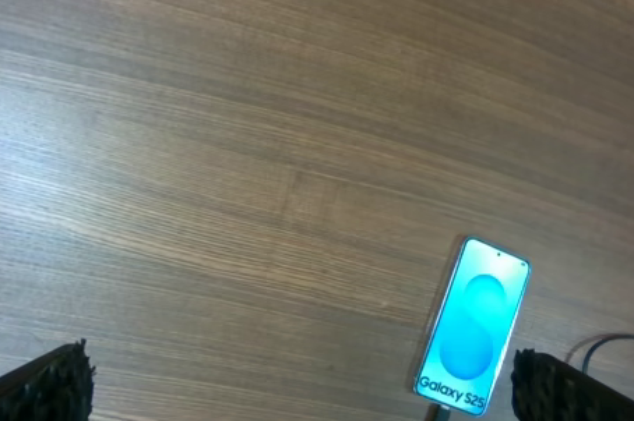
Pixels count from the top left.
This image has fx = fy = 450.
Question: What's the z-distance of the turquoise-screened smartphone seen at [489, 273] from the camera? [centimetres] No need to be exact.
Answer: 41 centimeters

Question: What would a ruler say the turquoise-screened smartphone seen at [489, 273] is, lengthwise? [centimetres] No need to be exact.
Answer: 14 centimeters

